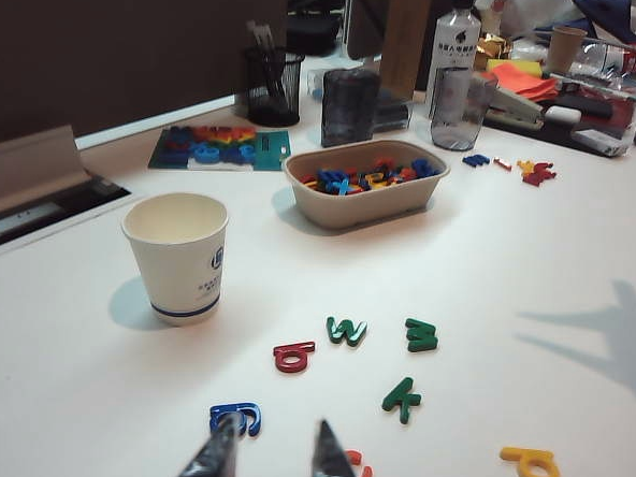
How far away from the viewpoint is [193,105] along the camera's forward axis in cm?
79.0

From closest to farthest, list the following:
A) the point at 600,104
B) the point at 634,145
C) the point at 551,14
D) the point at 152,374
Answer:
1. the point at 152,374
2. the point at 634,145
3. the point at 600,104
4. the point at 551,14

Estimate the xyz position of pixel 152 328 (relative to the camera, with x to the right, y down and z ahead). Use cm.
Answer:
(-12.8, 6.9, 37.7)

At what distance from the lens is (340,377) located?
1.139 ft

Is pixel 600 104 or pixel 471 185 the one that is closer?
pixel 471 185

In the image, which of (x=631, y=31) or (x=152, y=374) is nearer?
(x=152, y=374)

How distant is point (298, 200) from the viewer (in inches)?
20.27

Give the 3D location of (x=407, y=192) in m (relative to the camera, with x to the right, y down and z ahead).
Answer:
(0.096, -0.049, 0.520)

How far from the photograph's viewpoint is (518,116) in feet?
2.675

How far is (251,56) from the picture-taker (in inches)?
28.19

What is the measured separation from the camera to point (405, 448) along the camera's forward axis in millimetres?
303

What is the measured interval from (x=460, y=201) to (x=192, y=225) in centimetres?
33.3

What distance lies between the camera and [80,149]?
63.4cm

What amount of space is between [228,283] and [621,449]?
313 mm

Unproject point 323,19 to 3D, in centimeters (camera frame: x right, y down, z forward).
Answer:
(1.4, -52.1, 117.3)

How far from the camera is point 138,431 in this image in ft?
0.991

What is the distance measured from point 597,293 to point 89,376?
430 mm

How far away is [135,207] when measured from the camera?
360 mm

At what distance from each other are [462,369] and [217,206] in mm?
222

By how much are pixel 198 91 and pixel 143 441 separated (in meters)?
0.558

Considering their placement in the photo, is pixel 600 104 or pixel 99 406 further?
pixel 600 104

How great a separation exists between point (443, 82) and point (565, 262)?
0.316 metres

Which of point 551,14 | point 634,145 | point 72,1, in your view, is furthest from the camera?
point 551,14
